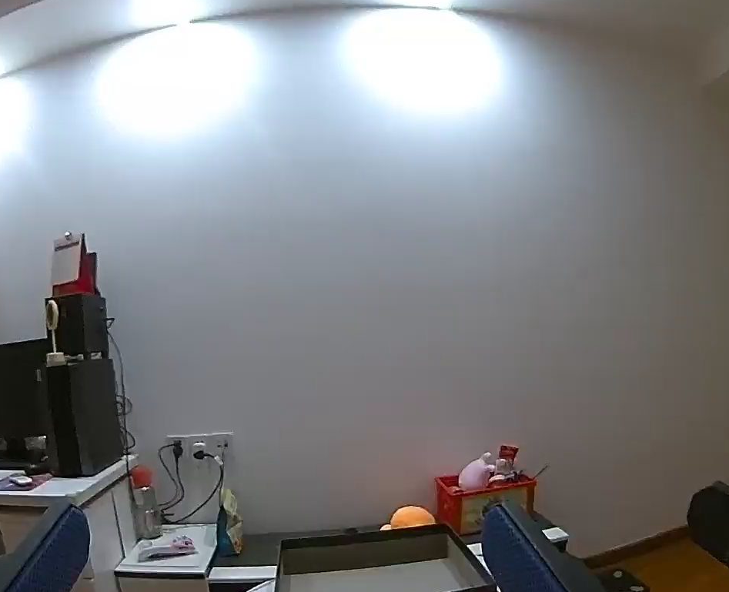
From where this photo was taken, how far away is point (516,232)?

about 1.83 metres

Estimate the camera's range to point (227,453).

about 1.57 metres

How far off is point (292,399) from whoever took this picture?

about 1.63 metres

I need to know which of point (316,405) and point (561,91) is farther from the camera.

point (561,91)

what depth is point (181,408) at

about 1.57 metres

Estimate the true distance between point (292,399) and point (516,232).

about 1.09 metres

